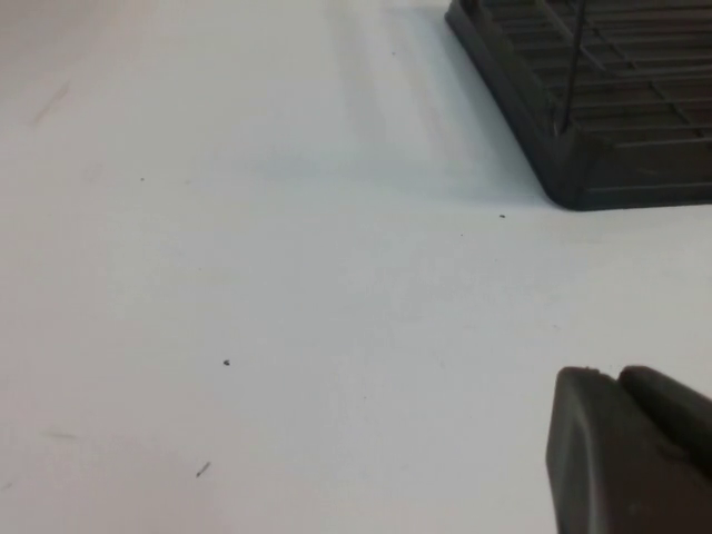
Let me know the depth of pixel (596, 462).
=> Its depth is about 8 cm.
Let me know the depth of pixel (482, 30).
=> Its depth is about 45 cm.
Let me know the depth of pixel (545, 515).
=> Its depth is about 22 cm.
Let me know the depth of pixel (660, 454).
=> Its depth is about 8 cm.
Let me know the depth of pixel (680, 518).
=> Its depth is about 7 cm.
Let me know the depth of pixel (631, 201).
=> Its depth is about 35 cm.
